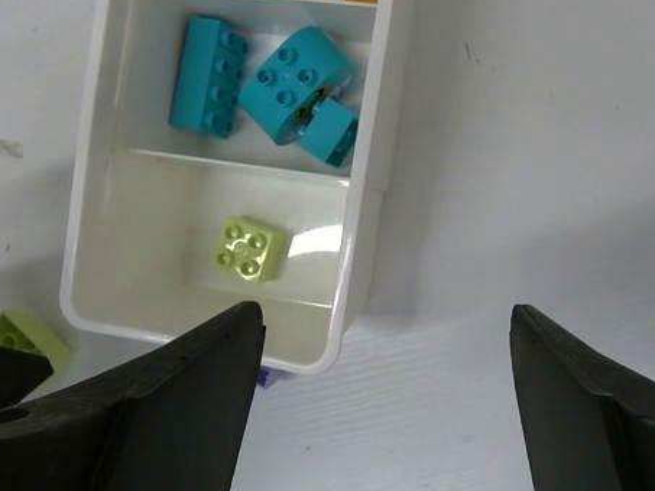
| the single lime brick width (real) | 0.04m |
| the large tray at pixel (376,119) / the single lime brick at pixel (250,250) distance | 0.13m |
